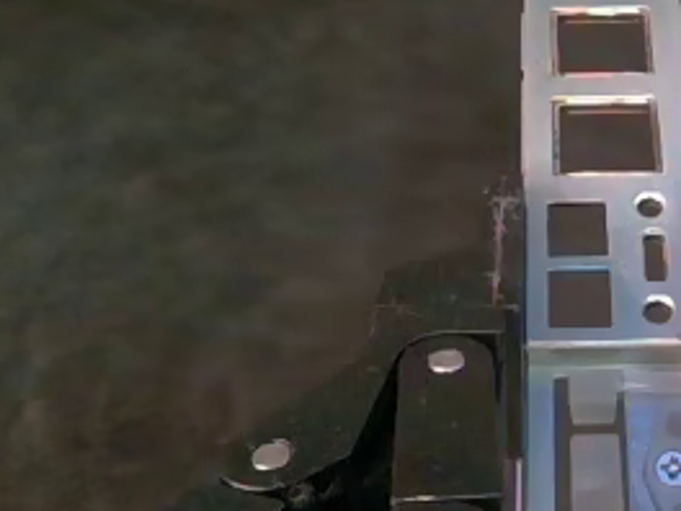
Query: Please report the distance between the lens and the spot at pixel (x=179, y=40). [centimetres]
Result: About 27.6 centimetres.
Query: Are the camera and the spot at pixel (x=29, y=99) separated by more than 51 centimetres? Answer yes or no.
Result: No.
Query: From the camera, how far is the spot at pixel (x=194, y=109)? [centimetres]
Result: About 26.9 centimetres.
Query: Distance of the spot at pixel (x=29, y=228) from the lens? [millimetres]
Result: About 245 millimetres.
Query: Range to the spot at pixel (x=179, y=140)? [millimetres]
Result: About 264 millimetres.
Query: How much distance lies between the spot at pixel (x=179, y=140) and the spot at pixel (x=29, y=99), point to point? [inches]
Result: About 1.3 inches.
